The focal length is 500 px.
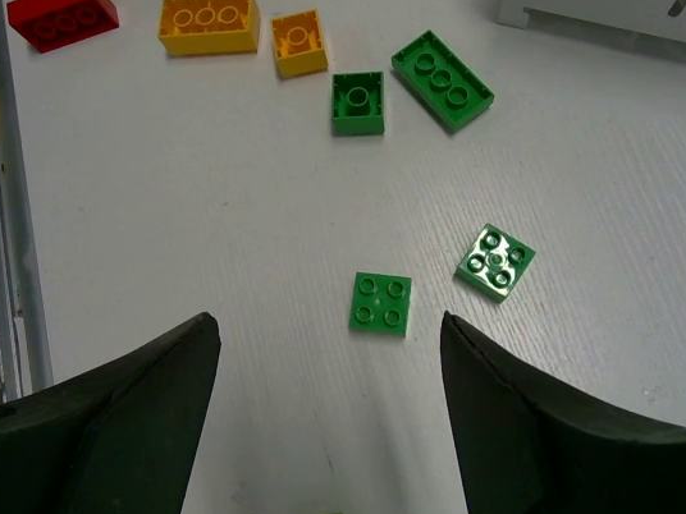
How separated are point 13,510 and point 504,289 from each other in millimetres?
248

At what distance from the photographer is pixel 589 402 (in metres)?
0.085

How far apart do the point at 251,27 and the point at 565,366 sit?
0.291 m

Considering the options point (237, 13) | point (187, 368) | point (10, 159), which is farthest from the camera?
point (10, 159)

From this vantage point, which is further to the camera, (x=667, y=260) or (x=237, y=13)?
(x=237, y=13)

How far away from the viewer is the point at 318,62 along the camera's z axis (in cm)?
33.3

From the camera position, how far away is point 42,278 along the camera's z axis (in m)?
0.332

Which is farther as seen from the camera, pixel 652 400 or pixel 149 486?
pixel 652 400

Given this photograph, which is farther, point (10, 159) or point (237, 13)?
point (10, 159)

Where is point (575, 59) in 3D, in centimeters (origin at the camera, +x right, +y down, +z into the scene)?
(14.9, -12.6, 32.0)

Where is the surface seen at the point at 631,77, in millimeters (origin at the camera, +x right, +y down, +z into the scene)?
(181, -113, 311)

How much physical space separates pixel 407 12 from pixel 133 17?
20.3 centimetres

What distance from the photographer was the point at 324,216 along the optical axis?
31.6 cm

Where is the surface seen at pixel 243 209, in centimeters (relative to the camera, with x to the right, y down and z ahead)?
(-6.4, -3.1, 32.5)

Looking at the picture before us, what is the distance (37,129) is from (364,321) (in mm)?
279

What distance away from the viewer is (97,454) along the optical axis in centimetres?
7.9

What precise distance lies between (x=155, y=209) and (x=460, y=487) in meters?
0.253

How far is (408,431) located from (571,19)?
28.1 cm

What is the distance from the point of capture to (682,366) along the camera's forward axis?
26.5cm

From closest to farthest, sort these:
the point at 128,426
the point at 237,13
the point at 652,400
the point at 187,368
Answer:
the point at 128,426
the point at 187,368
the point at 652,400
the point at 237,13

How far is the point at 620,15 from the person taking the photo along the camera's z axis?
292mm

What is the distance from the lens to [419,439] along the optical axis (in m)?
0.275

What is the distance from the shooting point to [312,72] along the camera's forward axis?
13.52 inches
